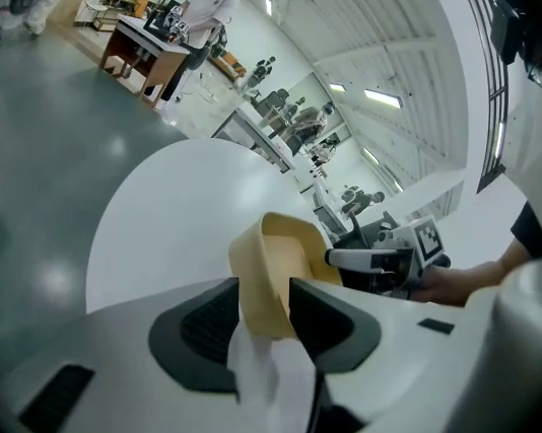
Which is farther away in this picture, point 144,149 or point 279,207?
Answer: point 144,149
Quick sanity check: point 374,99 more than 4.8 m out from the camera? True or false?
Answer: false
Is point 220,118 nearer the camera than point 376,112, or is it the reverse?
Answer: point 220,118
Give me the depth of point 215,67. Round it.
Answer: 3.5 m
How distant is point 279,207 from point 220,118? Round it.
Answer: 2.8 m
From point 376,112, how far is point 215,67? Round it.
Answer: 5.0 m
